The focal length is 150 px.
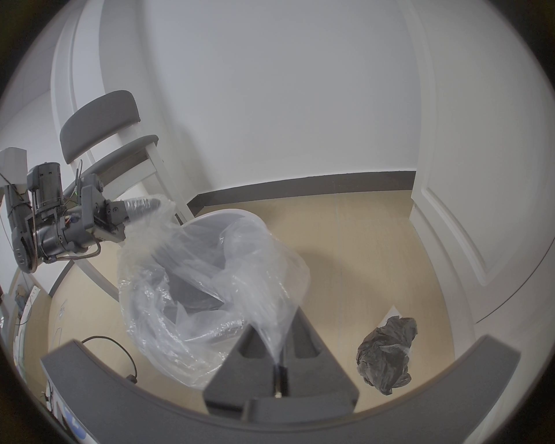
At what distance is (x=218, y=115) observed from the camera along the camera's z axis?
552mm

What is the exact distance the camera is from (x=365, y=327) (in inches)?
9.44

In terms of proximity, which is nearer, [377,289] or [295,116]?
[377,289]

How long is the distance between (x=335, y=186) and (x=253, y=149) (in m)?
0.408

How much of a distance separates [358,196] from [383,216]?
0.157 m

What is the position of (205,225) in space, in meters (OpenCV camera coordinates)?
(-0.133, 0.006, 0.262)

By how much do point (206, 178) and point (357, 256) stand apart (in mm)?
828

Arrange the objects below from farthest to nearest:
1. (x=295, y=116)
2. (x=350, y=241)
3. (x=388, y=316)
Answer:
(x=295, y=116) > (x=350, y=241) > (x=388, y=316)

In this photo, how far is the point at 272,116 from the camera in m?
0.518

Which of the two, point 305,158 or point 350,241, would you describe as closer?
point 350,241

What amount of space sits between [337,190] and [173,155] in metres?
0.901

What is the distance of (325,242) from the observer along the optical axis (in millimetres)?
455

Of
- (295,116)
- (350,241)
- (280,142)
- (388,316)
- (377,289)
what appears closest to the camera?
(388,316)

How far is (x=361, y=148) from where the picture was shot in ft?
1.669

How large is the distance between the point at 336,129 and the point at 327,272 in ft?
1.669

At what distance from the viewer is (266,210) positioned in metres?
0.700

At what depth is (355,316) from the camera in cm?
26.6

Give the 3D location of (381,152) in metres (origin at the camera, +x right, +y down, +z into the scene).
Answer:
(0.420, -0.281, 0.492)

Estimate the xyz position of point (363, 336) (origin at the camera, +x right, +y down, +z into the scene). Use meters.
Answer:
(0.173, 0.228, 0.228)

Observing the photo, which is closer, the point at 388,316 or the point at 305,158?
the point at 388,316

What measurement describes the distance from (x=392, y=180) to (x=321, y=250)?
466mm

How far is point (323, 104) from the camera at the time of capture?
1.460 ft

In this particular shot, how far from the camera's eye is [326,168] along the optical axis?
1.982ft
